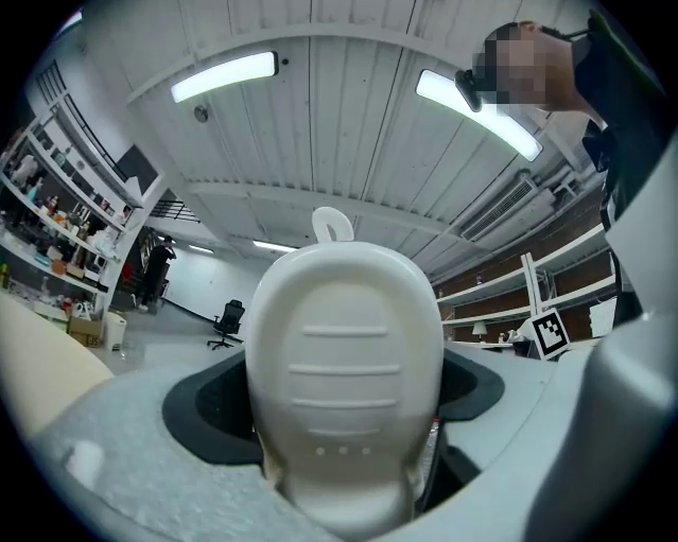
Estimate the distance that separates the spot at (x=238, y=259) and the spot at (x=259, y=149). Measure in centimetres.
372.4 centimetres
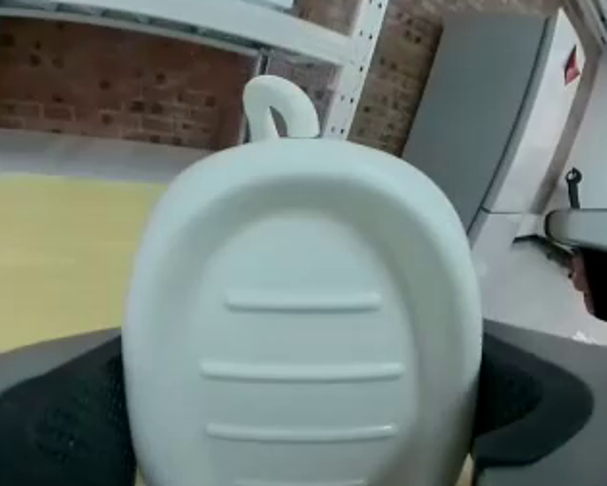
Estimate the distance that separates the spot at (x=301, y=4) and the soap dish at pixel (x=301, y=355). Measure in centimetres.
119.0 centimetres
